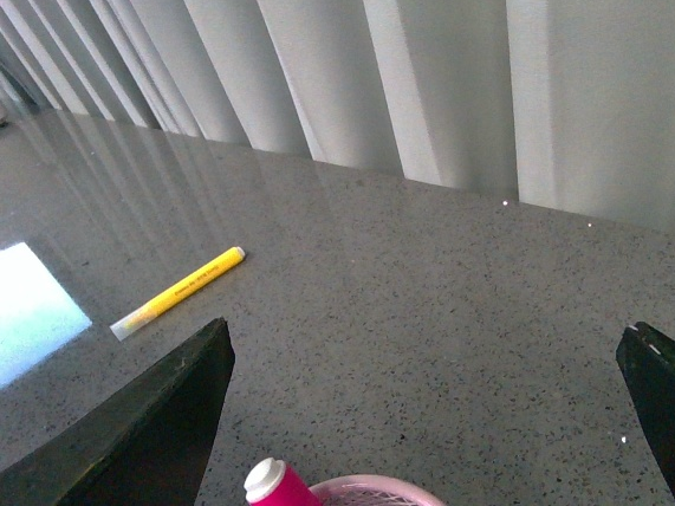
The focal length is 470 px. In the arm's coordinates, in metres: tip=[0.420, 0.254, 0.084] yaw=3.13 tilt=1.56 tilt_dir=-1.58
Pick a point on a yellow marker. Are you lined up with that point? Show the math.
Yellow marker: pixel (179, 291)
Where the gripper would land, going straight down: below the image
Gap right in the image ≈ -0.246 m
Gap up in the image ≈ 0.278 m
Image right, in the arm's axes = (cos(yaw), sin(yaw)) = (cos(3.13), sin(3.13)) = (-1.000, 0.012)
Image up, in the arm's axes = (-sin(yaw), cos(yaw)) = (-0.012, -1.000)
Move = gap right × image right + gap up × image up = -0.246 × (-1.000, 0.012) + 0.278 × (-0.012, -1.000) = (0.243, -0.281) m
New position = tip + move = (0.420, 0.254) + (0.243, -0.281) = (0.663, -0.027) m
Length of the move = √(0.243² + (-0.281)²) = 0.371 m
Lined up (within 0.02 m)? 0.371 ≥ 0.02, so no
